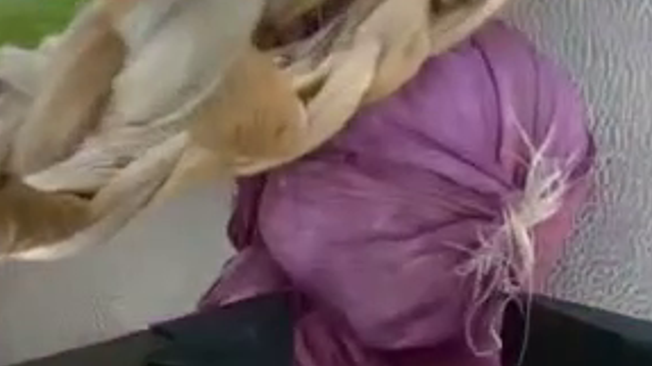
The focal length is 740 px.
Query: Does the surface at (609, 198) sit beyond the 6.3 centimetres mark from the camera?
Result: Yep.
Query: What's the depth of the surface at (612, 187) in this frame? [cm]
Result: 12.7 centimetres.
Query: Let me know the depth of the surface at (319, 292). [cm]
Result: 10.5 centimetres.
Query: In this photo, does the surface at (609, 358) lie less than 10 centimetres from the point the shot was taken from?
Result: Yep.
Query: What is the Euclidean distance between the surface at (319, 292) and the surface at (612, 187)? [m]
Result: 0.057 metres.
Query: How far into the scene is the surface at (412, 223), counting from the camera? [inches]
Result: 4.0 inches.
